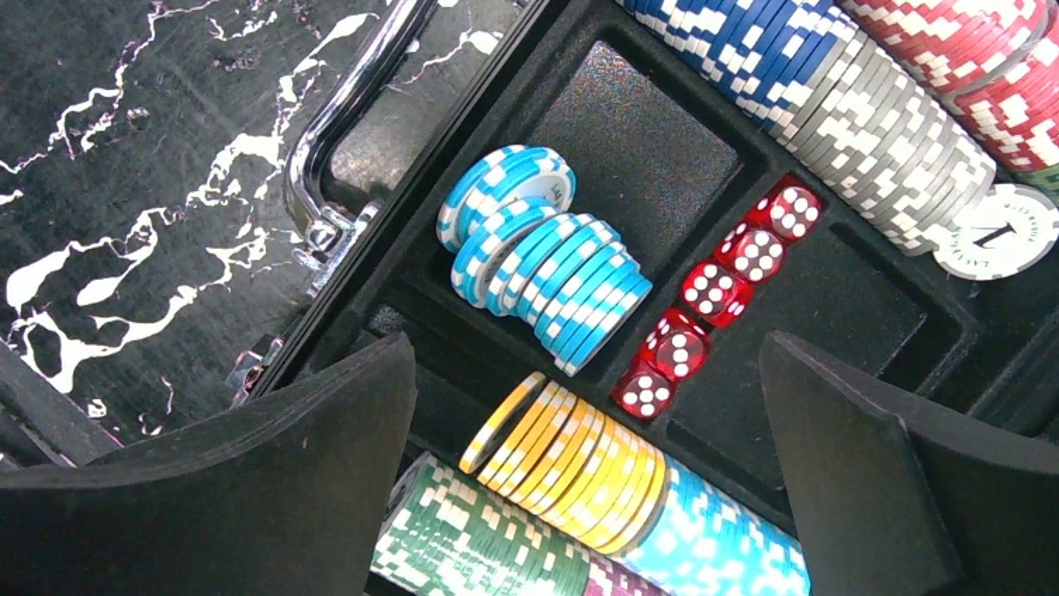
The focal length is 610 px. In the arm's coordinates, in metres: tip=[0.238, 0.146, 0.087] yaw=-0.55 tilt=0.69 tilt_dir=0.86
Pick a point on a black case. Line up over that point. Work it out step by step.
Black case: pixel (987, 346)
Going straight down, the gripper lands at: (576, 311)
Gap right in the picture ≈ 0.147 m
Gap up in the picture ≈ -0.024 m
Picture right, in the arm's axes = (cos(yaw), sin(yaw)) = (cos(-0.55), sin(-0.55)) = (0.853, -0.523)
Picture up, in the arm's axes = (-sin(yaw), cos(yaw)) = (0.523, 0.853)
Move = gap right * picture right + gap up * picture up = 0.147 * (0.853, -0.523) + (-0.024) * (0.523, 0.853) = (0.113, -0.097) m
Goal = tip + move = (0.238, 0.146) + (0.113, -0.097) = (0.351, 0.049) m
Distance to move = sqrt(0.113^2 + (-0.097)^2) = 0.149 m
Lined up before the move (within 0.02 m)? 0.149 >= 0.02, so no
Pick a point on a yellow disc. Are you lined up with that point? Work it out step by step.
Yellow disc: pixel (523, 395)
Going straight down, the gripper lands at: (576, 311)
Gap right in the picture ≈ -0.016 m
Gap up in the picture ≈ -0.027 m
Picture right, in the arm's axes = (cos(yaw), sin(yaw)) = (cos(-0.55), sin(-0.55)) = (0.853, -0.523)
Picture up, in the arm's axes = (-sin(yaw), cos(yaw)) = (0.523, 0.853)
Move = gap right * picture right + gap up * picture up = -0.016 * (0.853, -0.523) + (-0.027) * (0.523, 0.853) = (-0.028, -0.015) m
Goal = tip + move = (0.238, 0.146) + (-0.028, -0.015) = (0.210, 0.131) m
Distance to move = sqrt((-0.028)^2 + (-0.015)^2) = 0.032 m
Lined up (within 0.02 m)? 0.032 >= 0.02, so no
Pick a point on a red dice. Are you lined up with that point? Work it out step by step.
Red dice: pixel (717, 294)
Going straight down, the gripper lands at: (576, 311)
Gap right in the picture ≈ 0.047 m
Gap up in the picture ≈ 0.000 m
Picture right, in the arm's axes = (cos(yaw), sin(yaw)) = (cos(-0.55), sin(-0.55)) = (0.853, -0.523)
Picture up, in the arm's axes = (-sin(yaw), cos(yaw)) = (0.523, 0.853)
Move = gap right * picture right + gap up * picture up = 0.047 * (0.853, -0.523) + 0.000 * (0.523, 0.853) = (0.040, -0.025) m
Goal = tip + move = (0.238, 0.146) + (0.040, -0.025) = (0.278, 0.121) m
Distance to move = sqrt(0.040^2 + (-0.025)^2) = 0.047 m
Lined up (within 0.02 m)? 0.047 >= 0.02, so no
